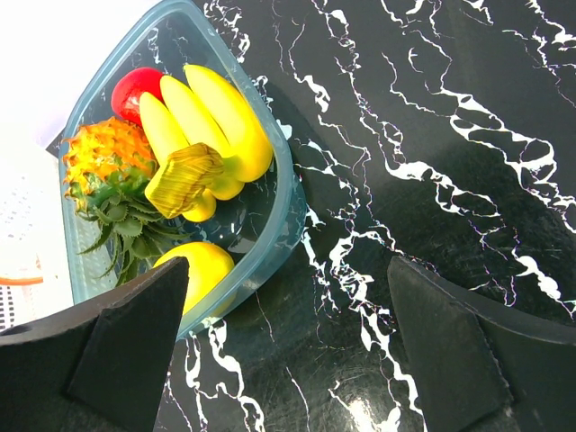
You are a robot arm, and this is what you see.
### What is the depth value of the tub seen at (260,260)? Answer in a sentence.
It's 8.7 inches away.

### Which is nearer in depth, point (153,238) or point (553,169)? Tell me briefly.
point (553,169)

### Depth of point (21,283) from the viewer? Answer in a sentence.
Its depth is about 18.7 inches.

### Please determine whether point (107,153) is closer to the camera than point (251,380).
No

### I'd like the distance from the camera to point (236,337). Tell me briefly.
12.2 inches, roughly.

### What is the depth value of point (232,185)? Tell me briefly.
Looks like 11.8 inches.

### What is the distance between point (153,238) and the tub seen at (260,260), measured point to point? Tell me briefly.
Approximately 6.0 inches.

